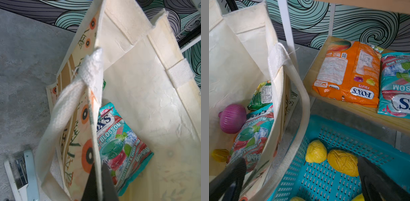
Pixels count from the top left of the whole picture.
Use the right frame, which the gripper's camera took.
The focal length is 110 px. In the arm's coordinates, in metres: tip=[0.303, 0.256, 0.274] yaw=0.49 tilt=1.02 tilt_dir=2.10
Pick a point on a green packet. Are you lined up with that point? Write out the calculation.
Green packet: pixel (261, 94)
Where the gripper would land if it went straight down: (306, 169)
Offset right in the image ≈ -0.115 m
Offset up in the image ≈ 0.168 m
Image right, in the arm's axes = (cos(yaw), sin(yaw)) = (cos(0.49), sin(0.49)) = (0.882, 0.471)
Image up, in the arm's axes = (-sin(yaw), cos(yaw)) = (-0.471, 0.882)
Move = offset right · image right + offset up · image up = -0.115 · (0.882, 0.471) + 0.168 · (-0.471, 0.882) = (-0.181, 0.094) m
Target = tip + move = (0.303, 0.256) + (-0.181, 0.094) = (0.122, 0.350) m
Distance to move = √((-0.181)² + 0.094²) = 0.204 m
Lined up (within 0.02 m)? 0.204 ≥ 0.02, so no
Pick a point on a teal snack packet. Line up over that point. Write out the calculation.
Teal snack packet: pixel (253, 137)
Where the gripper would land if it went straight down: (306, 169)
Offset right in the image ≈ -0.108 m
Offset up in the image ≈ 0.054 m
Image right, in the arm's axes = (cos(yaw), sin(yaw)) = (cos(0.49), sin(0.49)) = (0.882, 0.471)
Image up, in the arm's axes = (-sin(yaw), cos(yaw)) = (-0.471, 0.882)
Move = offset right · image right + offset up · image up = -0.108 · (0.882, 0.471) + 0.054 · (-0.471, 0.882) = (-0.121, -0.003) m
Target = tip + move = (0.303, 0.256) + (-0.121, -0.003) = (0.182, 0.253) m
Distance to move = √((-0.121)² + (-0.003)²) = 0.121 m
Lined up before the move (within 0.02 m)? 0.121 ≥ 0.02, so no
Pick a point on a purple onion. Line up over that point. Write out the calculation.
Purple onion: pixel (232, 118)
Where the gripper would land if it went straight down: (306, 169)
Offset right in the image ≈ -0.178 m
Offset up in the image ≈ 0.104 m
Image right, in the arm's axes = (cos(yaw), sin(yaw)) = (cos(0.49), sin(0.49)) = (0.882, 0.471)
Image up, in the arm's axes = (-sin(yaw), cos(yaw)) = (-0.471, 0.882)
Move = offset right · image right + offset up · image up = -0.178 · (0.882, 0.471) + 0.104 · (-0.471, 0.882) = (-0.206, 0.008) m
Target = tip + move = (0.303, 0.256) + (-0.206, 0.008) = (0.097, 0.264) m
Distance to move = √((-0.206)² + 0.008²) = 0.206 m
Lined up before the move (within 0.02 m)? 0.206 ≥ 0.02, so no
